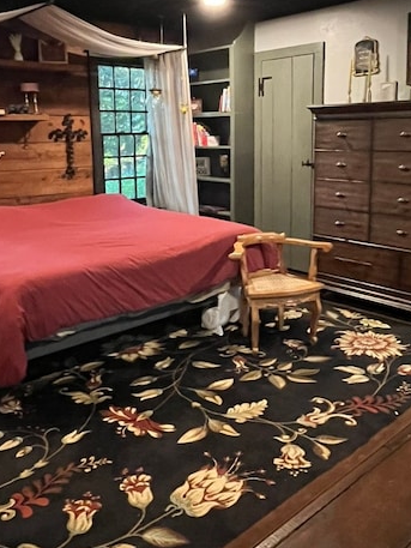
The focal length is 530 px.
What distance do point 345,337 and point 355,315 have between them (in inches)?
17.8

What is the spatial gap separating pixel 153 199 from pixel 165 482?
3067 millimetres

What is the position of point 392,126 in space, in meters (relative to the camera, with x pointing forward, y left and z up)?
(3.68, -1.34, 1.06)

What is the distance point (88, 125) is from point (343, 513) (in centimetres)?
390

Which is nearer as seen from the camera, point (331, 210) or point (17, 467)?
point (17, 467)

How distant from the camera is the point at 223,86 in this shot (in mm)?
5393

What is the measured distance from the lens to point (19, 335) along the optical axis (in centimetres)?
275

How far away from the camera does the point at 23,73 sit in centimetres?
436

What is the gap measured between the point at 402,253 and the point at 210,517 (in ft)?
8.21

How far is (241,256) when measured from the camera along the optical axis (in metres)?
3.47

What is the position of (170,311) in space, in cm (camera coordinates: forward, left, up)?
(385, 25, -25)

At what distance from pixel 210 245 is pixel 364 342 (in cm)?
120

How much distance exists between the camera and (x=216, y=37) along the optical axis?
5143 mm

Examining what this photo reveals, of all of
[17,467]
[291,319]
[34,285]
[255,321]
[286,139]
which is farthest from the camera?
[286,139]

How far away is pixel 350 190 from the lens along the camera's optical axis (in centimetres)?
406

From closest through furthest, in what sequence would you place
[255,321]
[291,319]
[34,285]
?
[34,285], [255,321], [291,319]

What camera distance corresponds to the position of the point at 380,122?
375 cm

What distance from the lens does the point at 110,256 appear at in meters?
3.25

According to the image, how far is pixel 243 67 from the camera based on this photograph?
16.6 ft

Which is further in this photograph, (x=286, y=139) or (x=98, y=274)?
(x=286, y=139)

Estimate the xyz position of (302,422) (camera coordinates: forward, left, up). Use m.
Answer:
(2.63, -0.47, -0.70)

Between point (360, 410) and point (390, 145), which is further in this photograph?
point (390, 145)

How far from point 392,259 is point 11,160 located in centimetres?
319
